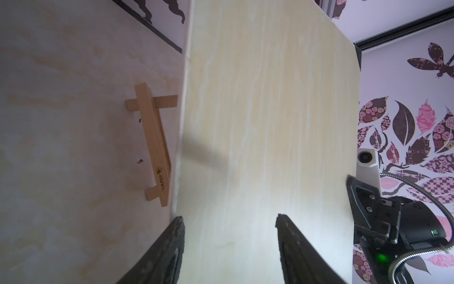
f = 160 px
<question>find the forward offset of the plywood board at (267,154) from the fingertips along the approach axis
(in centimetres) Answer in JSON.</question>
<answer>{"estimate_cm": 6.0}</answer>
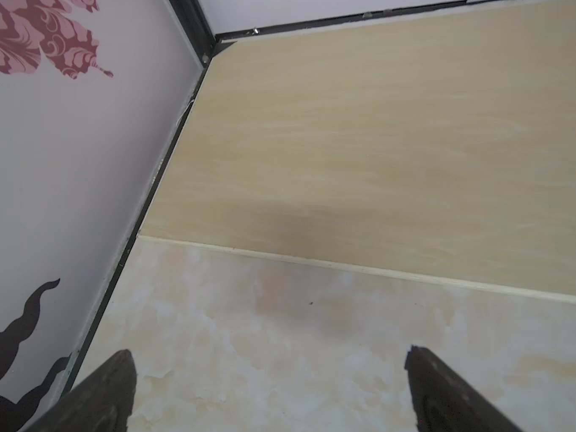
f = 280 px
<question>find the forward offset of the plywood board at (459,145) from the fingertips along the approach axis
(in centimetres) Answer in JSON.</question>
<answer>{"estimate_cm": 19.0}</answer>
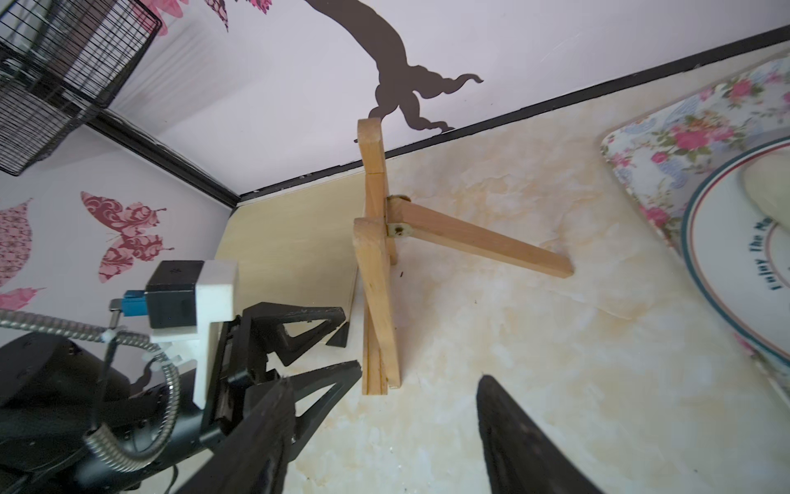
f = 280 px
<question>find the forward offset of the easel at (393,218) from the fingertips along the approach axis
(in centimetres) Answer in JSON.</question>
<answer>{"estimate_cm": 10.5}</answer>
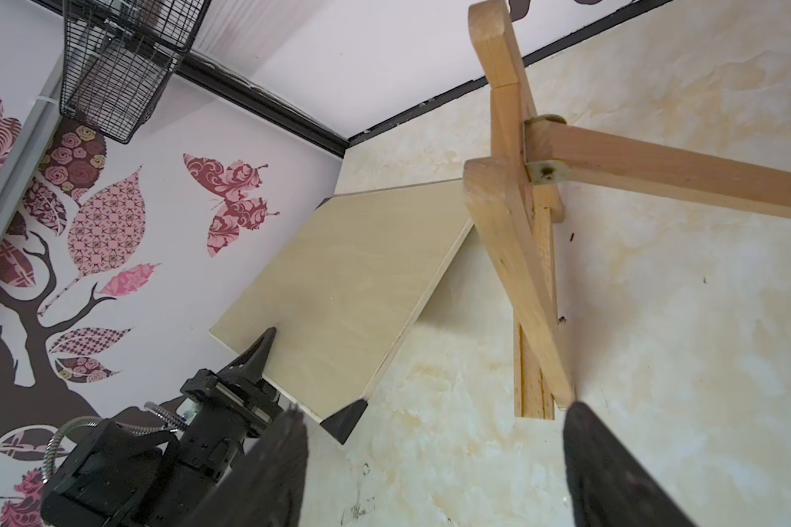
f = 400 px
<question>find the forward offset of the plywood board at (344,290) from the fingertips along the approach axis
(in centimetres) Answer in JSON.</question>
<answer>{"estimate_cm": 32.1}</answer>
